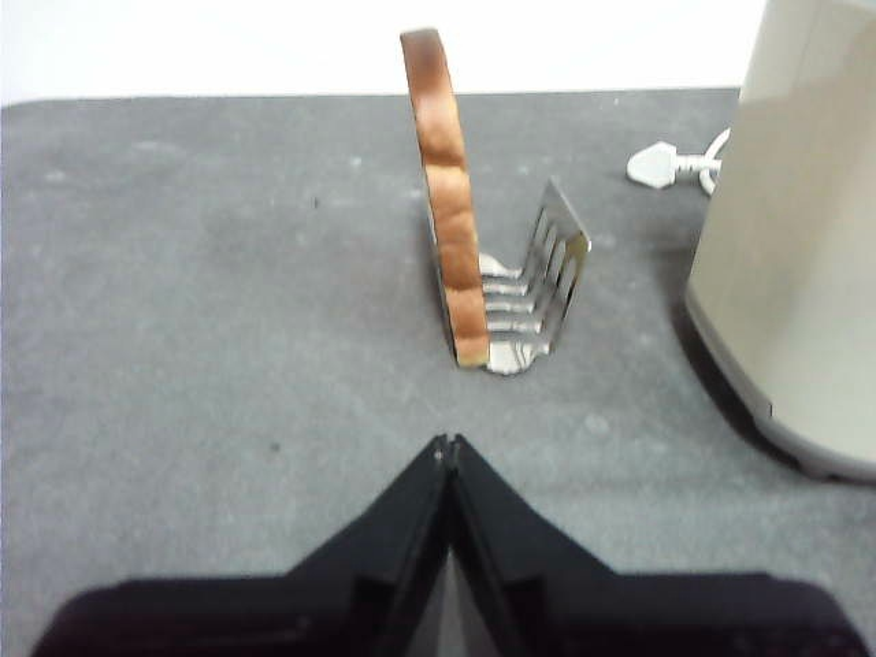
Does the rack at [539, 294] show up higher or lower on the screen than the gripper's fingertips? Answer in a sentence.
The rack at [539, 294] is higher in the photo.

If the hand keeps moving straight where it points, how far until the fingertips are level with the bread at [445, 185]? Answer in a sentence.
The bread at [445, 185] is 14.4 centimetres ahead.

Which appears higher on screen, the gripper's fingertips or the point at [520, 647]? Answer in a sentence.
In the image, the gripper's fingertips appear higher than the point at [520, 647].

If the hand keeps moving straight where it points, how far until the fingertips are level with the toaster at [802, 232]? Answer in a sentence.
The toaster at [802, 232] is 10.9 centimetres ahead.

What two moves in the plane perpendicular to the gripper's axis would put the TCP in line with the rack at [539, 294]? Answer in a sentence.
The sideways and vertical offset from the gripper's axis to the rack at [539, 294] is 5.4 centimetres to the right and 3.7 centimetres down.

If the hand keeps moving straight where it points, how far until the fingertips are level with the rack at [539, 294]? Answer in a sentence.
The rack at [539, 294] is 23.4 centimetres ahead.

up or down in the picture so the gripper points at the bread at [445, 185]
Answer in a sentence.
The gripper should go up.

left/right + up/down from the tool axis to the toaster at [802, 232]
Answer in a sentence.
12.8 centimetres to the right and 2.6 centimetres up should do it.

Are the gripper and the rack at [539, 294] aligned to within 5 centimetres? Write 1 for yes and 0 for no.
0

